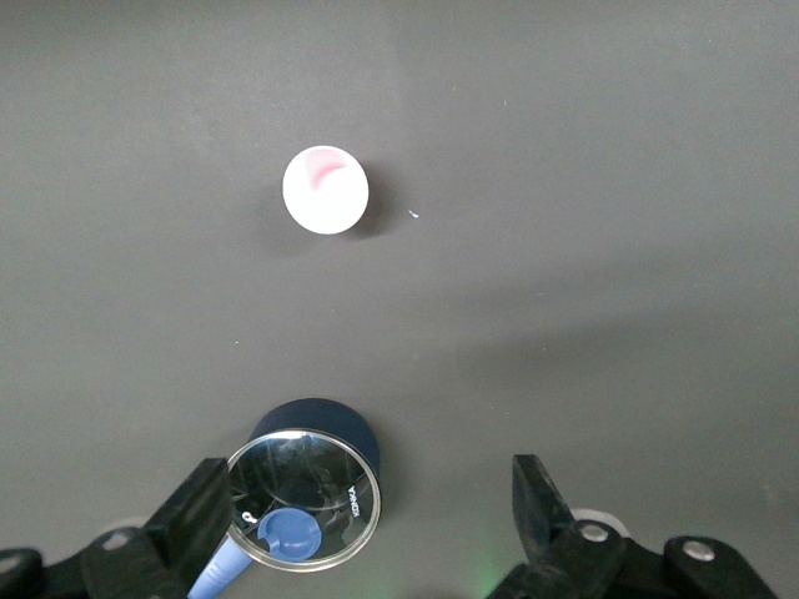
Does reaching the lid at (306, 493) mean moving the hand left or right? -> I'd say left.
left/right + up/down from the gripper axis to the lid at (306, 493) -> Shift 0.095 meters to the left and 0.172 meters down.
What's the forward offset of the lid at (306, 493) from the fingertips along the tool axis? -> It's 0.340 meters.
